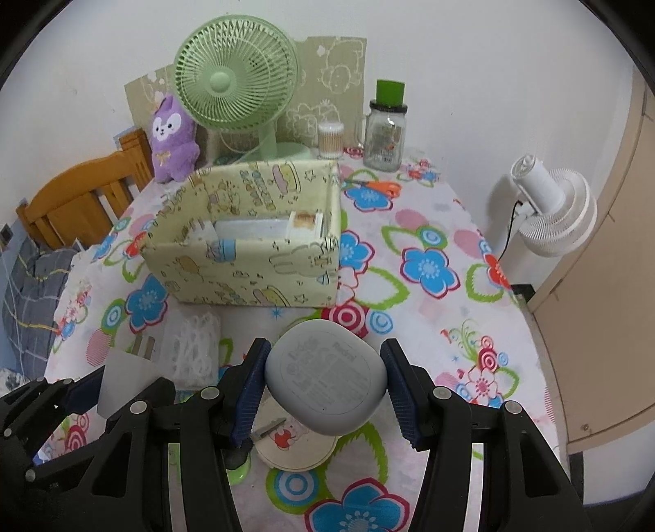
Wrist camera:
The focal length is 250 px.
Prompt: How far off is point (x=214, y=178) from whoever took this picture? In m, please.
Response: About 0.298 m.

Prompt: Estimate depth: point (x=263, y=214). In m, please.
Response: It's 0.340 m away.

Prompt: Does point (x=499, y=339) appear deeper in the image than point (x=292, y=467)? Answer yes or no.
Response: Yes

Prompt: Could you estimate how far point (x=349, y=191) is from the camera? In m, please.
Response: About 0.416 m from the camera.

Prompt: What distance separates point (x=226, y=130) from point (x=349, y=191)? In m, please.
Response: The distance is about 0.244 m.

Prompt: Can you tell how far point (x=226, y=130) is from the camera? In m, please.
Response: Maybe 0.352 m.

